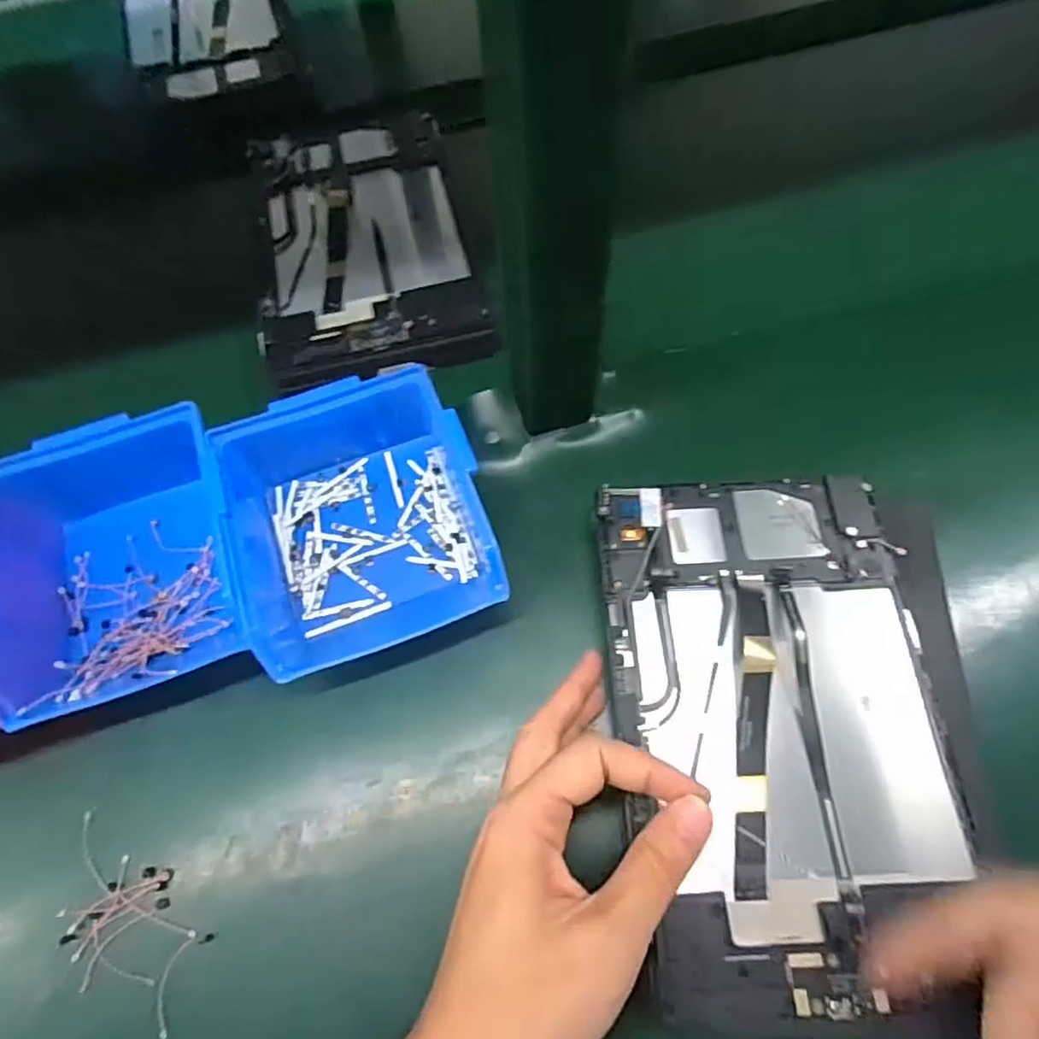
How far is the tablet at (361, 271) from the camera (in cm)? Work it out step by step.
Edge pixels: (330, 135), (378, 373)
Real size ≈ 17.4 cm
Size in pixels = √((378 − 330)² + (373 − 135)²) = 243 px
Focal length ≈ 640 px
Depth = focal length × real size / size in pixels = 640 × 17.4 / 243 = 45.8 cm
